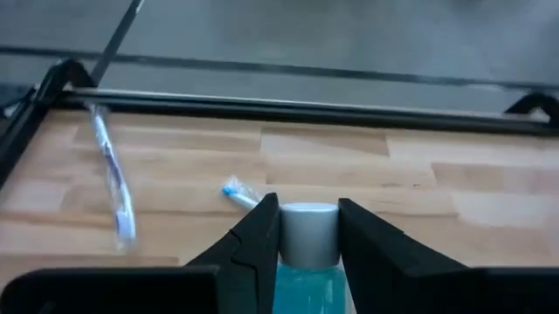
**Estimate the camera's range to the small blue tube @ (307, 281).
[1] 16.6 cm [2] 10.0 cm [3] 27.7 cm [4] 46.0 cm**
[2]

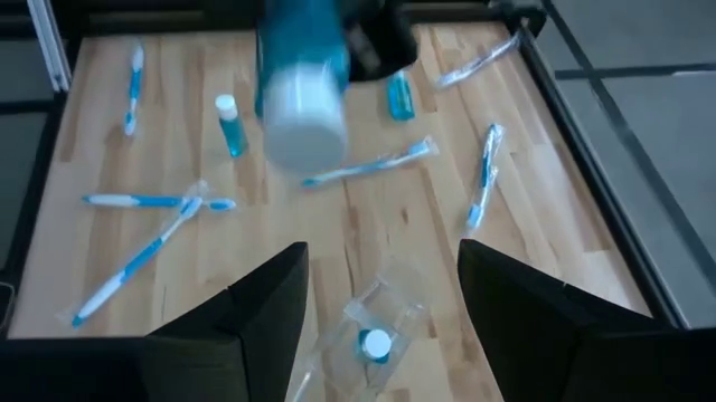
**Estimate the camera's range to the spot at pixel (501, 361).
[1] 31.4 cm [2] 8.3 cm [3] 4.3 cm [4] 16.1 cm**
[2]

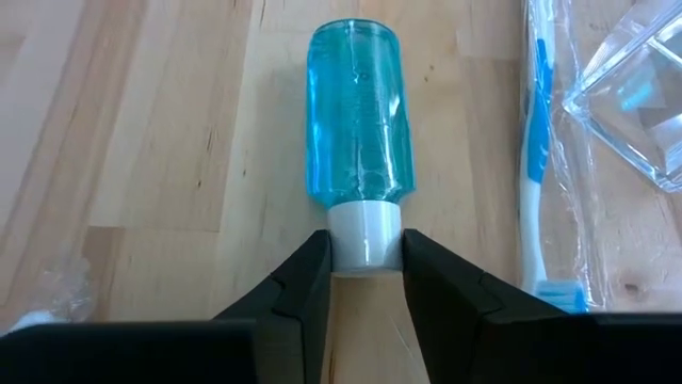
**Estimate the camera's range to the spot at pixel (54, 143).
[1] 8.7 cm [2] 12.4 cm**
[2]

